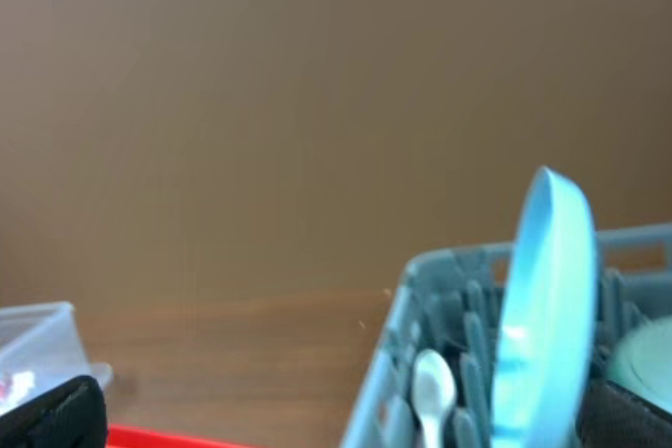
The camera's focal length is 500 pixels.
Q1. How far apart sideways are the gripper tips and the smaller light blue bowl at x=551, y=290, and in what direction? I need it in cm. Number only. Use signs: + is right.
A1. +9.4

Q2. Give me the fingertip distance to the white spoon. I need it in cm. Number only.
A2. 29.0

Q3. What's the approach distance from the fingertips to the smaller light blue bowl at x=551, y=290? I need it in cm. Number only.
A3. 12.2

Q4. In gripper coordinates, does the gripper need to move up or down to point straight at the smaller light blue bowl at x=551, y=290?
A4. down

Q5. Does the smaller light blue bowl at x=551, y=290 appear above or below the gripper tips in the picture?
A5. above

